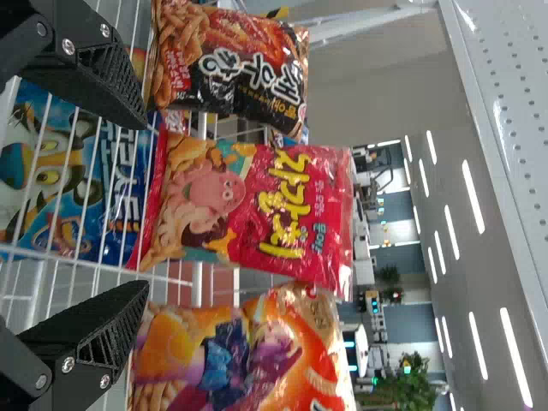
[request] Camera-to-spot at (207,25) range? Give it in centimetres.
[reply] 39.8 cm
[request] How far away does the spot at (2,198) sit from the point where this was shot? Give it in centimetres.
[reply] 37.3 cm
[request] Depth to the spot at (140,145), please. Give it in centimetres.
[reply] 40.1 cm
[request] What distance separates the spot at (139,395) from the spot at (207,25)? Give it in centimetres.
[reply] 39.3 cm
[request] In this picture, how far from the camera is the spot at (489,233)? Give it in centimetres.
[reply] 446.0 cm
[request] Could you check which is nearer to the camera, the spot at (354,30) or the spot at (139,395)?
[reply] The spot at (139,395)
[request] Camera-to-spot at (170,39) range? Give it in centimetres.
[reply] 38.7 cm
